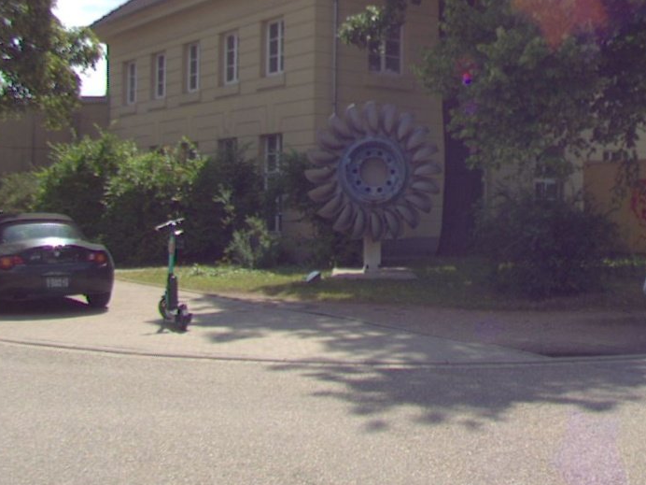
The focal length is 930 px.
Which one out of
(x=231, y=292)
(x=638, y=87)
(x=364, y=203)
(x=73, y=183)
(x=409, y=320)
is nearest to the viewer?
(x=409, y=320)

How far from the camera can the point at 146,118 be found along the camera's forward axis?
33.2 meters

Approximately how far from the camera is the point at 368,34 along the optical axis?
22.2m

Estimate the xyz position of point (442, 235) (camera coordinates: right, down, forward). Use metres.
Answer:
(3.44, -0.19, 26.56)

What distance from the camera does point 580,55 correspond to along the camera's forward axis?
40.3 ft

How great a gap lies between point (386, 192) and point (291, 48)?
924cm

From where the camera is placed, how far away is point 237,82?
1087 inches

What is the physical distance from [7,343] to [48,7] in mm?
8236

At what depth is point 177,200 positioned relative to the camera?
22540 mm

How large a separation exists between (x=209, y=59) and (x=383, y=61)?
6.24 meters

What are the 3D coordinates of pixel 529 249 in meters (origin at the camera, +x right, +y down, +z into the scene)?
(3.05, 0.11, 13.48)

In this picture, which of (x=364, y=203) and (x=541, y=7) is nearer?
(x=541, y=7)

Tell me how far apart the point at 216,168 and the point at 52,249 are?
10.9 meters

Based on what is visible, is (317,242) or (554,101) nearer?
(554,101)

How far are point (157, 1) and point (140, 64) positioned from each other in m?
3.20

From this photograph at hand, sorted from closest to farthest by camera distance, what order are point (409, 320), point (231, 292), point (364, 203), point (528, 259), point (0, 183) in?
point (409, 320), point (528, 259), point (231, 292), point (364, 203), point (0, 183)

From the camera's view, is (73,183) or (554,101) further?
(73,183)

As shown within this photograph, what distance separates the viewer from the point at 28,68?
54.1 ft

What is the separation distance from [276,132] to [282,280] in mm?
9265

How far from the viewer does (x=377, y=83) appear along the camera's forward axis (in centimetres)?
2509

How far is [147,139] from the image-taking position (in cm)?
3317

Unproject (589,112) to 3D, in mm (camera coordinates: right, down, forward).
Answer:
(3782, -1779, 12793)

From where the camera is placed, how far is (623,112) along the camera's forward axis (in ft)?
48.3
